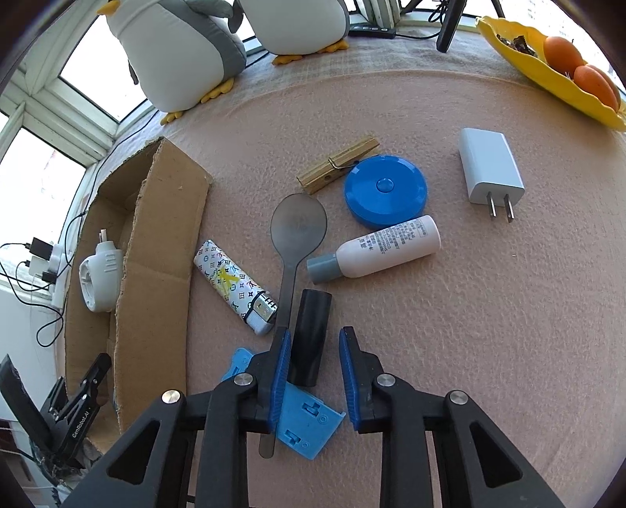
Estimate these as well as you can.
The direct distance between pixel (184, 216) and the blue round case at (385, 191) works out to 14.0 cm.
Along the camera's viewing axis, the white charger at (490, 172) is 10.1 cm out.
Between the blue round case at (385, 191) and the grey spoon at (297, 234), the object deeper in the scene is the grey spoon.
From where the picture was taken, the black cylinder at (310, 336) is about 12.1 cm away.
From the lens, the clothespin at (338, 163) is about 14.3 cm away.
